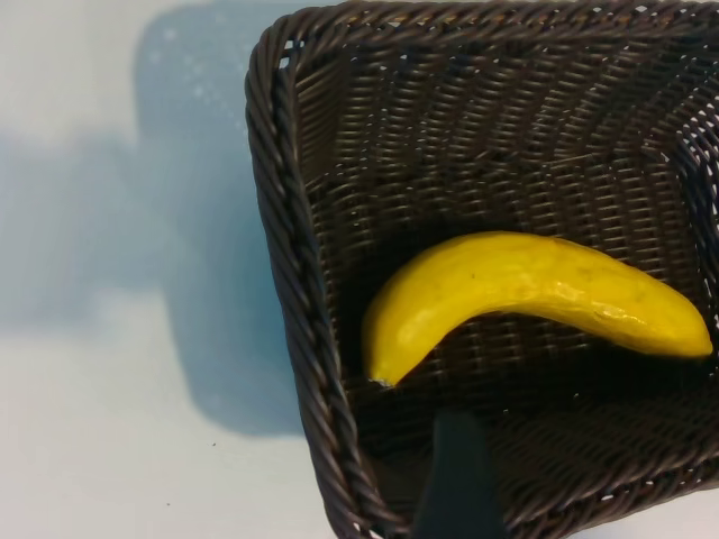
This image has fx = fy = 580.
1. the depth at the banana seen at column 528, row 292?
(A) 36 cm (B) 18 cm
(B)
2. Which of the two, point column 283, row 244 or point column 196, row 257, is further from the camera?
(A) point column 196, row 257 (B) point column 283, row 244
(A)
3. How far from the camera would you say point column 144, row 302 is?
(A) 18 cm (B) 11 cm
(A)
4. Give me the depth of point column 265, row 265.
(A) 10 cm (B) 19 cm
(B)
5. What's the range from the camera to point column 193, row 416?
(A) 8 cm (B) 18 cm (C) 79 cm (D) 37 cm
(B)
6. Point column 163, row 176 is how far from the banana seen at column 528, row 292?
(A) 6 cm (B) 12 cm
(B)
